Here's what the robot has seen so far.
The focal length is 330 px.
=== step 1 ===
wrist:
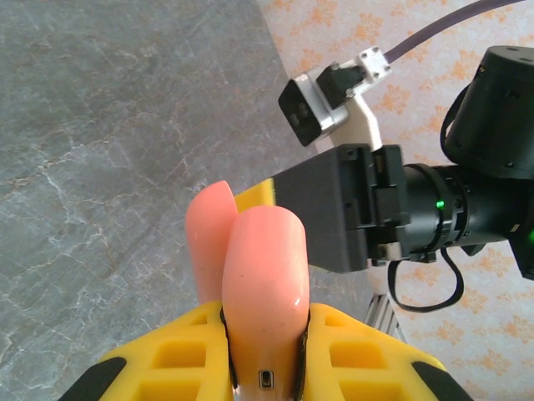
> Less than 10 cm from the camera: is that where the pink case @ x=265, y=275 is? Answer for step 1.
Yes
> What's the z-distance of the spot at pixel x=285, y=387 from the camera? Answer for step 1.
7.7 cm
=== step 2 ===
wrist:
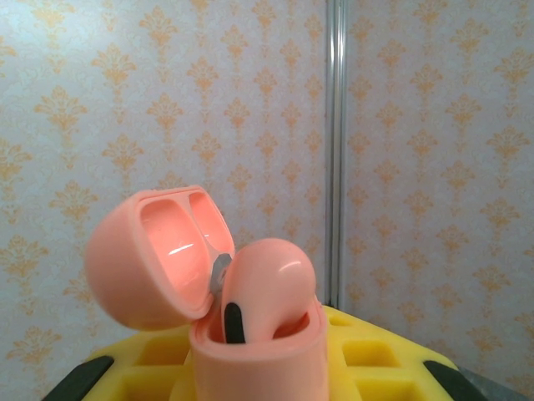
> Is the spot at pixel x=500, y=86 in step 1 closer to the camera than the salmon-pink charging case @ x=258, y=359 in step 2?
No
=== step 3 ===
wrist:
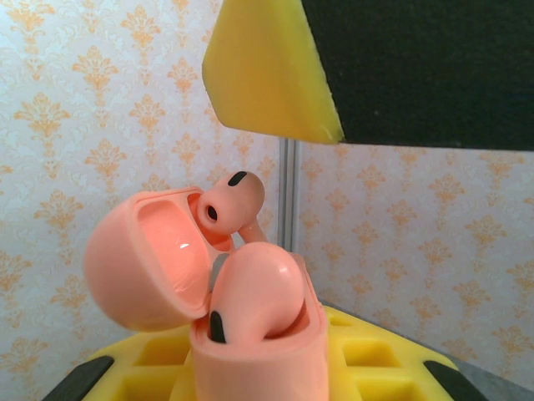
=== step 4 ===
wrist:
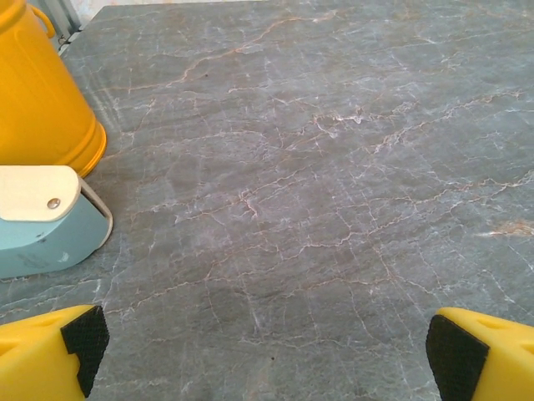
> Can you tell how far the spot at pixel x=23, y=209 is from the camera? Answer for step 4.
16.5 cm
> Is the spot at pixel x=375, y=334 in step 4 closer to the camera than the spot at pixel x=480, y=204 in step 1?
Yes
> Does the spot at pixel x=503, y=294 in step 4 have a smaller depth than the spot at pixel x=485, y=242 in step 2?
Yes
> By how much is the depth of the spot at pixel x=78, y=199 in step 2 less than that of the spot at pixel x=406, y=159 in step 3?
17.0 cm
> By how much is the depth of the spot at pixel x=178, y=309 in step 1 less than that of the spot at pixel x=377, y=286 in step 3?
42.1 cm
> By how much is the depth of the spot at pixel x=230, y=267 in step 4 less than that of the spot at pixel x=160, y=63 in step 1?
18.5 cm
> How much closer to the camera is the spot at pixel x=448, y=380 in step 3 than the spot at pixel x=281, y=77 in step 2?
61.4 cm
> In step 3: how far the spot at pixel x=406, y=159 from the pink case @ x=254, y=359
64.5 cm
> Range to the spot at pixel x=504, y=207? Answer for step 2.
56.3 cm
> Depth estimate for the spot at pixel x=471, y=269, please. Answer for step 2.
61.7 cm
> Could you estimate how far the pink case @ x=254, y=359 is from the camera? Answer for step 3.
4.2 cm
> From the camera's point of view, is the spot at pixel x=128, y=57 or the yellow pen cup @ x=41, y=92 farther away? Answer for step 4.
The spot at pixel x=128, y=57
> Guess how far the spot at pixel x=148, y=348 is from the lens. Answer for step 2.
7.6 cm
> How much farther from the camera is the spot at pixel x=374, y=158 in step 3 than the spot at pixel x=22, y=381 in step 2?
22.9 cm
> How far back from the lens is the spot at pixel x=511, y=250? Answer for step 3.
53.7 cm
